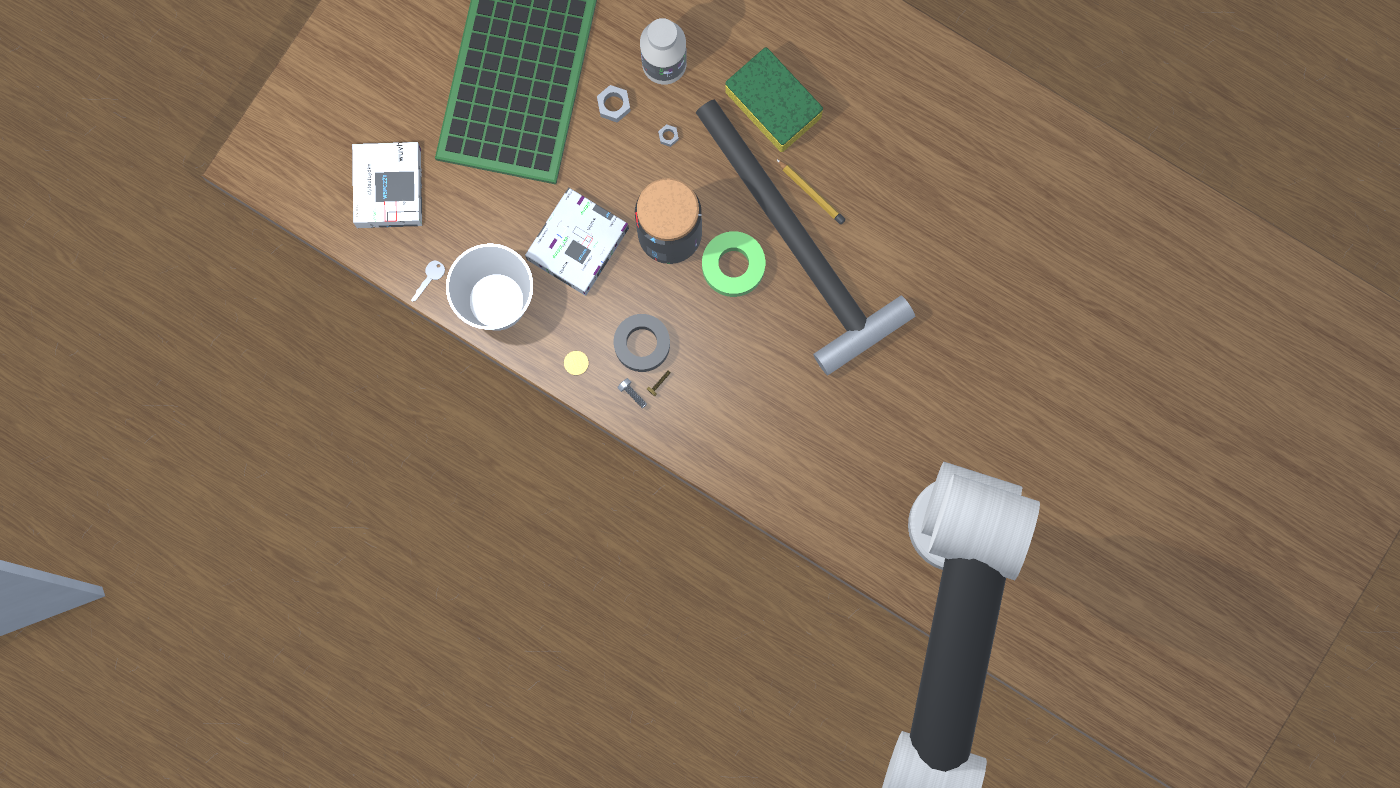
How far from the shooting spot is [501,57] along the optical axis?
2623 mm

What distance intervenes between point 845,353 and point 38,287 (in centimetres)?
143.5

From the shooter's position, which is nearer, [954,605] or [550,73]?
[954,605]

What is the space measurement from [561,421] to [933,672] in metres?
1.36

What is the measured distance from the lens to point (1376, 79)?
3.53 meters

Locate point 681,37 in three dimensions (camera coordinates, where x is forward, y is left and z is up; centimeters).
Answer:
(254.9, 1.9, 36.6)

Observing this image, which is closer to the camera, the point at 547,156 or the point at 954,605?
the point at 954,605

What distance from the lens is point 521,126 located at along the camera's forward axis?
2.61 m

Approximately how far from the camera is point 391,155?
2592 mm

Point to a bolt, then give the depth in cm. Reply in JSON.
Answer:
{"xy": [631, 392], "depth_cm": 257.4}

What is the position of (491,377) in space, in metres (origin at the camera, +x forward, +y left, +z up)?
(3.480, 0.292, 0.023)

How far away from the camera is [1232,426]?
2.58m

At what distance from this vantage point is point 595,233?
2582 millimetres

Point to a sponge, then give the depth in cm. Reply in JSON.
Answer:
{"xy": [773, 99], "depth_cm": 259.0}

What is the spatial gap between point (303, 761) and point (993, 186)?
136.9 cm

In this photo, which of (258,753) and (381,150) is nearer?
(381,150)

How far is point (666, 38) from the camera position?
8.277ft

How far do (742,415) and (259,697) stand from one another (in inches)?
44.54

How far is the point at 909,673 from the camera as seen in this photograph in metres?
3.42
